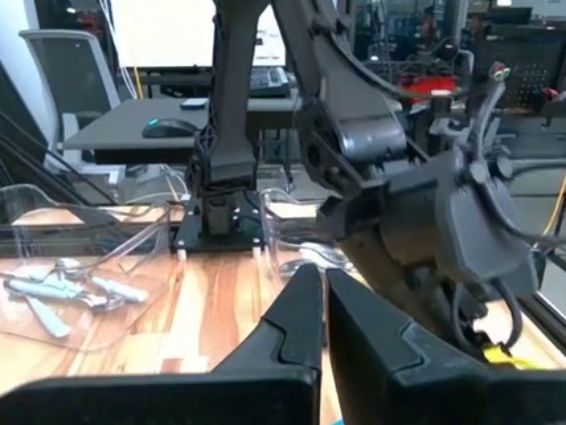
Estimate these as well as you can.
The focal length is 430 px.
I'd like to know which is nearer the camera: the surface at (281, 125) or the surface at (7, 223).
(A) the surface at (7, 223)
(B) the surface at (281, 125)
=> A
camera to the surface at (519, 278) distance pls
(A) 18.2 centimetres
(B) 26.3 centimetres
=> B
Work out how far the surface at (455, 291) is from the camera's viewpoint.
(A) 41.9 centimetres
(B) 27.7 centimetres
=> B
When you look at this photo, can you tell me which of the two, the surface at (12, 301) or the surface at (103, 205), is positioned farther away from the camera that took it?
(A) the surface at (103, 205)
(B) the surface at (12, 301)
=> A
